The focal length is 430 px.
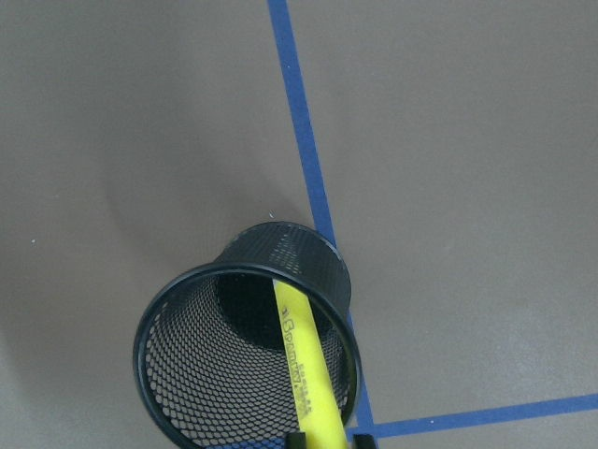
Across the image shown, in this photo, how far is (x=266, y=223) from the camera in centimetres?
25.4

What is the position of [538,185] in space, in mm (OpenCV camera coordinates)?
(130, -22, 235)

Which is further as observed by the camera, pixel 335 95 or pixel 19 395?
pixel 19 395

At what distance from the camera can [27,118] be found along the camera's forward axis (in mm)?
255

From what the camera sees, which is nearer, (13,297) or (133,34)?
(133,34)

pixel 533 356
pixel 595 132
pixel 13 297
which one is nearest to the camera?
pixel 595 132

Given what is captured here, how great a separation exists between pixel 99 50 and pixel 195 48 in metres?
0.056

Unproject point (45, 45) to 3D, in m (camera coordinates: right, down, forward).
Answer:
(-0.144, -0.103, 0.245)

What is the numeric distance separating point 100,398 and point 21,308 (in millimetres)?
79

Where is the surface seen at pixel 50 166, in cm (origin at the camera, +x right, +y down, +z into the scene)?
(-14.9, -3.6, 26.0)

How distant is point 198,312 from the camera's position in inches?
9.19

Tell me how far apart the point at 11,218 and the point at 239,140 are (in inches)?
6.06

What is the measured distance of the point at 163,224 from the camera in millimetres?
261

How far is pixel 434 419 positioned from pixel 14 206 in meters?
0.292

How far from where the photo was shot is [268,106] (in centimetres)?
24.0

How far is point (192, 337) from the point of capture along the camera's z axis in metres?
0.221

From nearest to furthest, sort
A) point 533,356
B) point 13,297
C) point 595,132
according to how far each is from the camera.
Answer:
point 595,132, point 533,356, point 13,297

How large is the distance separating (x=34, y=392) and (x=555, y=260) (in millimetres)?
343

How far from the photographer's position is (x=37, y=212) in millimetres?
267

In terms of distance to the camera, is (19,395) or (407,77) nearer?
(407,77)

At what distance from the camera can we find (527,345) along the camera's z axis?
25.4 cm

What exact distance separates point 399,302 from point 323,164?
0.093 meters

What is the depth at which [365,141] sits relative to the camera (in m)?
0.239
